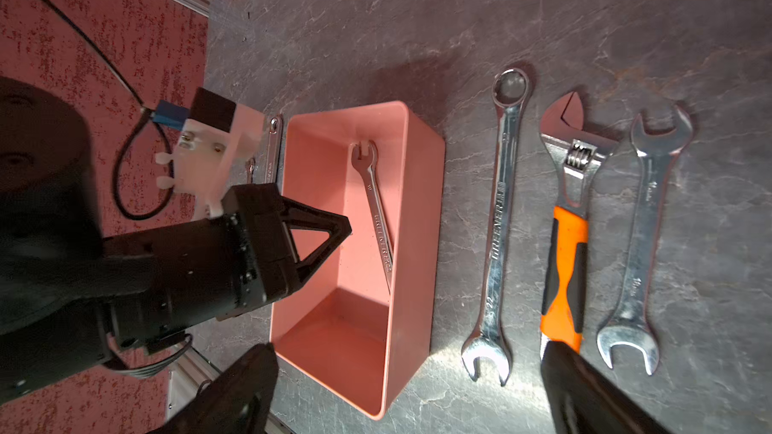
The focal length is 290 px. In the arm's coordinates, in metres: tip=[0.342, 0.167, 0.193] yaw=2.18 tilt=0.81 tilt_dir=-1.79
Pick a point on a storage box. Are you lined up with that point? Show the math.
Storage box: pixel (348, 331)
Spot straight below the gripper: (532, 282)
Offset right in the picture ≈ -0.207 m
Offset up in the picture ≈ -0.074 m
Picture right, in the arm's axes = (cos(yaw), sin(yaw)) = (cos(2.18), sin(2.18)) = (-0.572, 0.820)
Picture up, in the arm's axes = (-sin(yaw), cos(yaw)) = (-0.820, -0.572)
Move = offset right × picture right + offset up × picture up = -0.207 × (-0.572, 0.820) + (-0.074) × (-0.820, -0.572) = (0.179, -0.127) m
New position = tip + move = (0.342, 0.167) + (0.179, -0.127) = (0.521, 0.040) m
Distance to move = √(0.179² + (-0.127)²) = 0.219 m
Lined up (within 0.02 m)? 0.219 ≥ 0.02, so no
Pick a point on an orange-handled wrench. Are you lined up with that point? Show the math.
Orange-handled wrench: pixel (578, 150)
Spot straight below the gripper: (532, 282)
Offset right in the picture ≈ 0.039 m
Offset up in the picture ≈ 0.098 m
Picture right, in the arm's axes = (cos(yaw), sin(yaw)) = (cos(2.18), sin(2.18)) = (-0.572, 0.820)
Picture up, in the arm's axes = (-sin(yaw), cos(yaw)) = (-0.820, -0.572)
Move = offset right × picture right + offset up × picture up = 0.039 × (-0.572, 0.820) + 0.098 × (-0.820, -0.572) = (-0.103, -0.024) m
New position = tip + move = (0.342, 0.167) + (-0.103, -0.024) = (0.239, 0.143) m
Distance to move = √((-0.103)² + (-0.024)²) = 0.106 m
Lined up (within 0.02 m)? 0.106 ≥ 0.02, so no
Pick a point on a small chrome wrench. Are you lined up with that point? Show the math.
Small chrome wrench: pixel (362, 162)
Spot straight below the gripper: (532, 282)
Offset right in the picture ≈ -0.186 m
Offset up in the picture ≈ 0.116 m
Picture right, in the arm's axes = (cos(yaw), sin(yaw)) = (cos(2.18), sin(2.18)) = (-0.572, 0.820)
Picture up, in the arm's axes = (-sin(yaw), cos(yaw)) = (-0.820, -0.572)
Move = offset right × picture right + offset up × picture up = -0.186 × (-0.572, 0.820) + 0.116 × (-0.820, -0.572) = (0.011, -0.219) m
New position = tip + move = (0.342, 0.167) + (0.011, -0.219) = (0.353, -0.052) m
Distance to move = √(0.011² + (-0.219)²) = 0.219 m
Lined up (within 0.02 m)? 0.219 ≥ 0.02, so no
